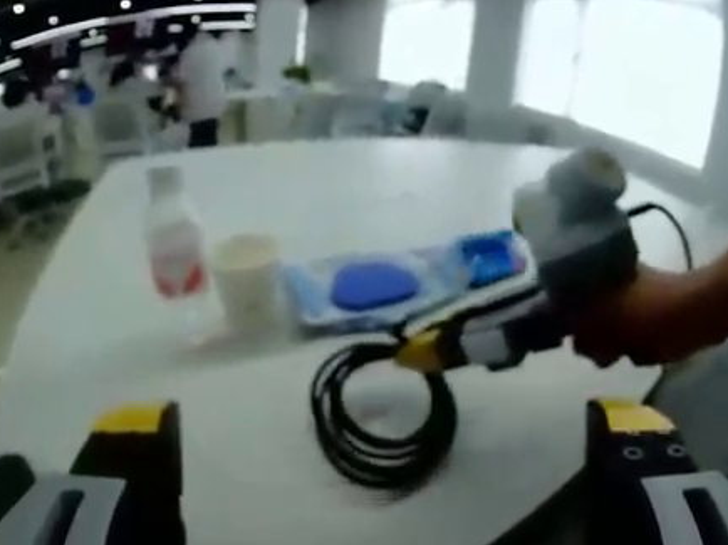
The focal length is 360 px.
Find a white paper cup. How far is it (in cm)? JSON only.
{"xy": [247, 259], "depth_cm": 30.9}
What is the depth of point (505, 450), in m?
0.245
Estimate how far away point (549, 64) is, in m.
2.387
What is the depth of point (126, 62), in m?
2.034
